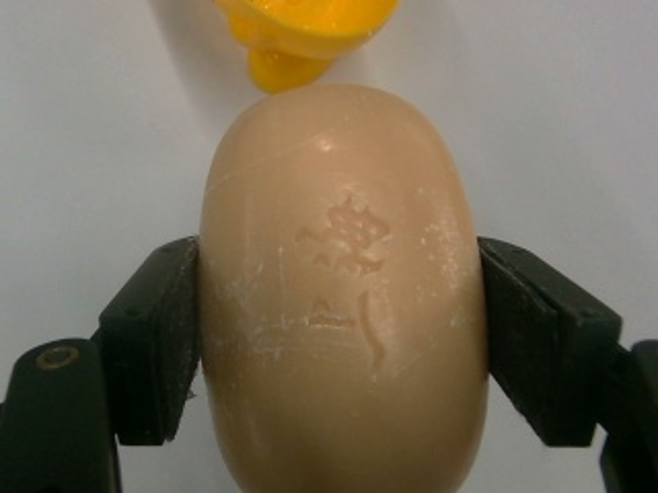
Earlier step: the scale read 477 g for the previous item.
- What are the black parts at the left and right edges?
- They are the fingers of the gripper.
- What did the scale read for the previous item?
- 477 g
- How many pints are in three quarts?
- There are six pints in three quarts.
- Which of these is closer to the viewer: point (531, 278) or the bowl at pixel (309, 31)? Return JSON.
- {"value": "point (531, 278)"}
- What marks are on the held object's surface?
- It has engraved character-like marks and some pale scratches.
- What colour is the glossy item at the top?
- Bright yellow
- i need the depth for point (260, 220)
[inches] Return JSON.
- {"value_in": 2.9}
